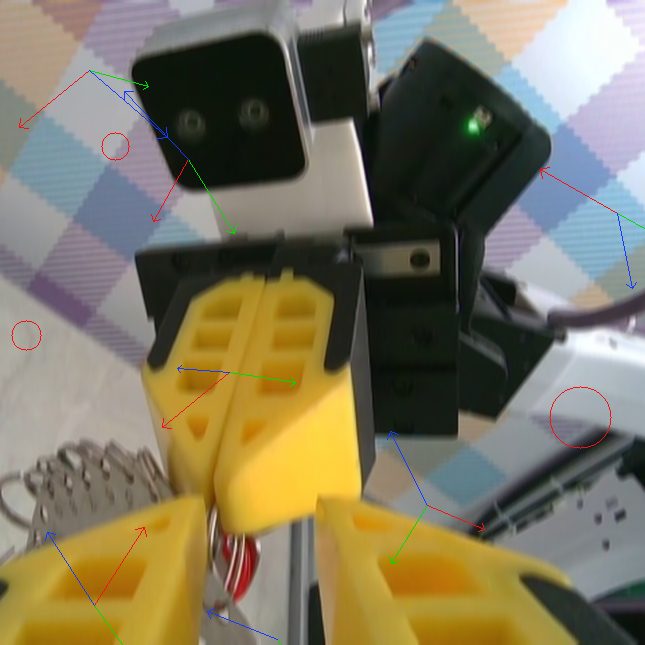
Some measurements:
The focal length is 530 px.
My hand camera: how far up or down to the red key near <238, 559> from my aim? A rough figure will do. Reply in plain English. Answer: In the eye-in-hand camera, the up/down gap between the gripper's aim and the red key near <238, 559> is 0.02m down.
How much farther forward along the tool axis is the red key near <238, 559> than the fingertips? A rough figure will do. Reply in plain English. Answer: Along the gripper's pointing direction, the red key near <238, 559> lies ahead of the fingertips by 0.01m.
